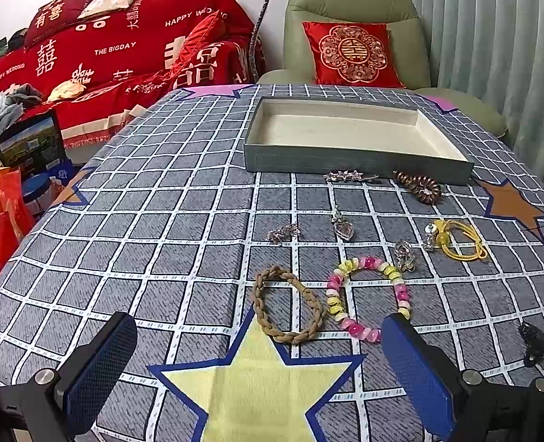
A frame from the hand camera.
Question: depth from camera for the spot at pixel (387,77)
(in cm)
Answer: 112.3 cm

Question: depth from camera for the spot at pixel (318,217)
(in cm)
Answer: 27.5 cm

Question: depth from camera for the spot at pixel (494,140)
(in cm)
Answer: 46.8 cm

